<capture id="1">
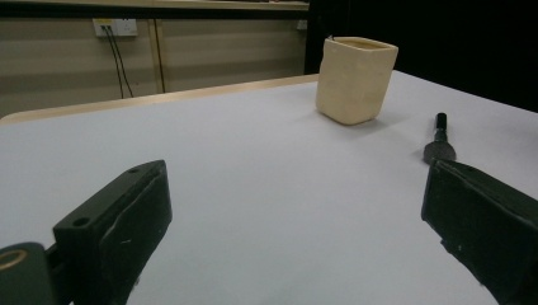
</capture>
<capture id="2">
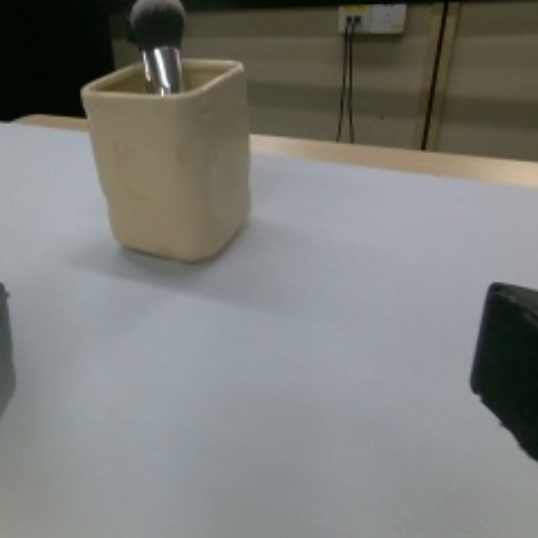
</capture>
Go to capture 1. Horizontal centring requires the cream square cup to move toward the left.
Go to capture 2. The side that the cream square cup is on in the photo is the left.
